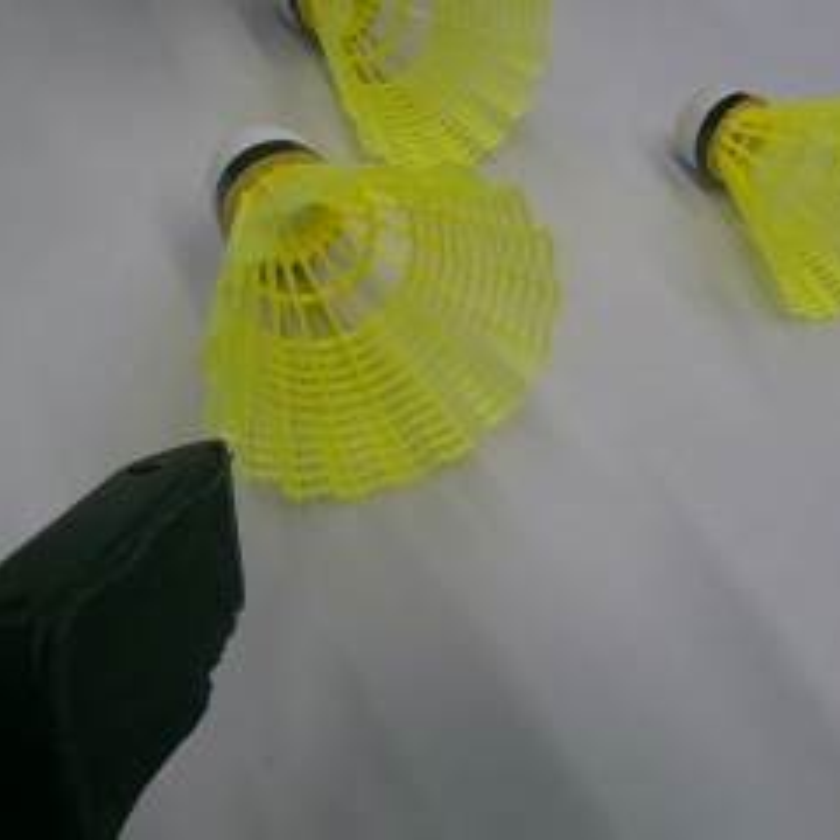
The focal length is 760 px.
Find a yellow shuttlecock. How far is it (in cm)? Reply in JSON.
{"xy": [838, 169], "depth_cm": 22.4}
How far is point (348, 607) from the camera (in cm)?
13.2
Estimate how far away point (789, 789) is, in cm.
13.7
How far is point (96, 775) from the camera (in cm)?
6.1
